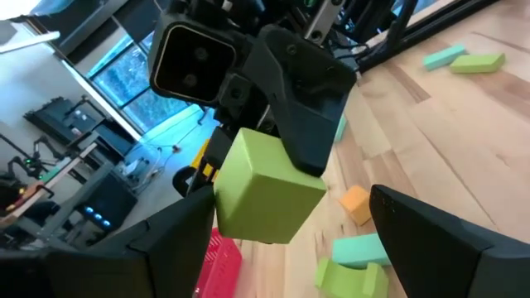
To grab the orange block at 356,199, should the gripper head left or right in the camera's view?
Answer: Right.
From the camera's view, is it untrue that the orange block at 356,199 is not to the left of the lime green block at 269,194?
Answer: No.
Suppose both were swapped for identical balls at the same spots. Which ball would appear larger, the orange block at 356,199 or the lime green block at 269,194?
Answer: The lime green block.
